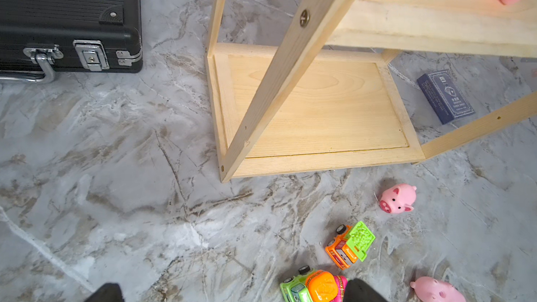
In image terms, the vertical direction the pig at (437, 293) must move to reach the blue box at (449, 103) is up.
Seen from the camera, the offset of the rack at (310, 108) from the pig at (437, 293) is 5.1 in left, 8.2 in up and 2.2 in forward.
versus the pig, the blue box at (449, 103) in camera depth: farther
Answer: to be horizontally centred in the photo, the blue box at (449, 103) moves left.
